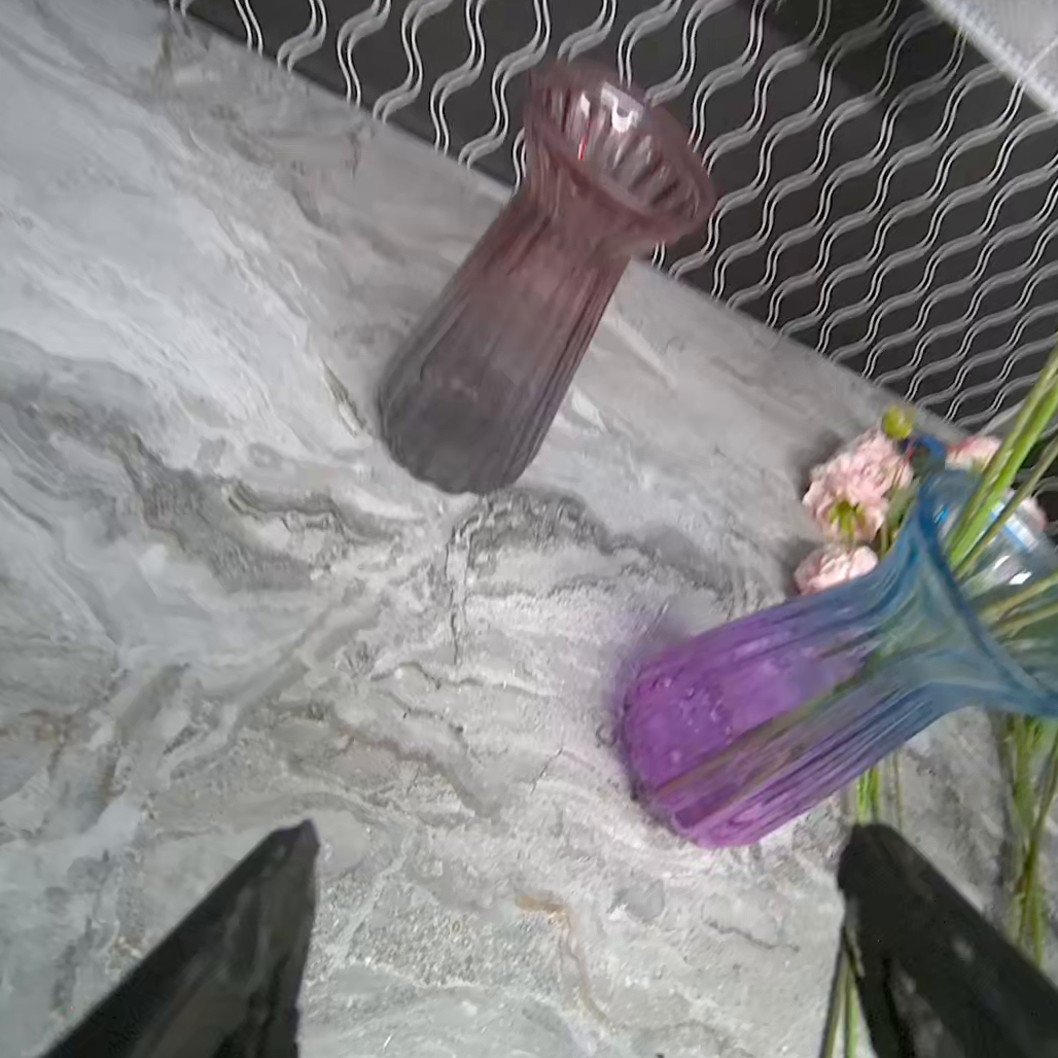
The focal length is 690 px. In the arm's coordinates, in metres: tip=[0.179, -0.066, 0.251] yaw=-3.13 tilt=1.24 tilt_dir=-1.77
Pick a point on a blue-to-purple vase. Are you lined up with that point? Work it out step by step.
Blue-to-purple vase: pixel (763, 713)
Going straight down, the gripper lands at: (246, 1032)
Error right in the picture: about 0.171 m
Error up in the picture: about 0.109 m
Picture right, in the arm's axes = (cos(yaw), sin(yaw)) = (cos(-3.13), sin(-3.13)) = (-1.000, -0.012)
Picture up, in the arm's axes = (-sin(yaw), cos(yaw)) = (0.012, -1.000)
Move = error right * picture right + error up * picture up = 0.171 * (-1.000, -0.012) + 0.109 * (0.012, -1.000) = (-0.170, -0.111) m
New position = tip + move = (0.179, -0.066) + (-0.170, -0.111) = (0.009, -0.177) m
Distance to move = sqrt((-0.170)^2 + (-0.111)^2) = 0.203 m
Lined up (within 0.02 m)? 0.203 >= 0.02, so no
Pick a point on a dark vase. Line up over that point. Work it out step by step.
Dark vase: pixel (612, 195)
Going straight down, the gripper lands at: (246, 1032)
Error right in the picture: about 0.027 m
Error up in the picture: about 0.241 m
Picture right, in the arm's axes = (cos(yaw), sin(yaw)) = (cos(-3.13), sin(-3.13)) = (-1.000, -0.012)
Picture up, in the arm's axes = (-sin(yaw), cos(yaw)) = (0.012, -1.000)
Move = error right * picture right + error up * picture up = 0.027 * (-1.000, -0.012) + 0.241 * (0.012, -1.000) = (-0.024, -0.241) m
New position = tip + move = (0.179, -0.066) + (-0.024, -0.241) = (0.155, -0.307) m
Distance to move = sqrt((-0.024)^2 + (-0.241)^2) = 0.242 m
Lined up before moving (within 0.02 m)? 0.242 >= 0.02, so no
